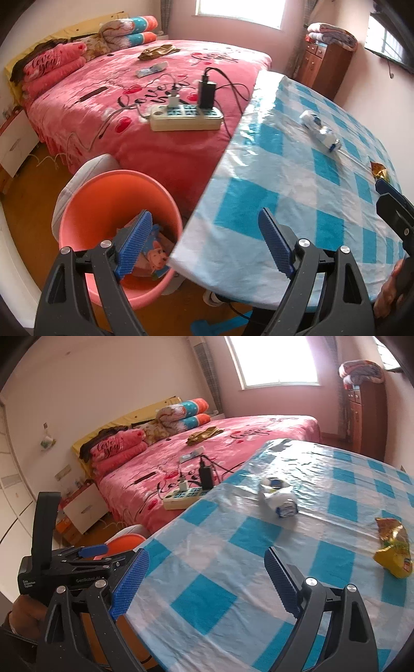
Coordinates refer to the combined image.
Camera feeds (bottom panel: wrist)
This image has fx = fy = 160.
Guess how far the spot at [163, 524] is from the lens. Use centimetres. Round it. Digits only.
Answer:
47
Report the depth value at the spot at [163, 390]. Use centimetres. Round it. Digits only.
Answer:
207
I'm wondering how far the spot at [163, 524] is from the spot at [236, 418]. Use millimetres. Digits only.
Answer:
1738
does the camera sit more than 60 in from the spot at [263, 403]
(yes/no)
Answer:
Yes
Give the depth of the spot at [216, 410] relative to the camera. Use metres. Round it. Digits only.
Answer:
2.61
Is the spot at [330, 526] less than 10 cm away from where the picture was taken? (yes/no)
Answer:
No
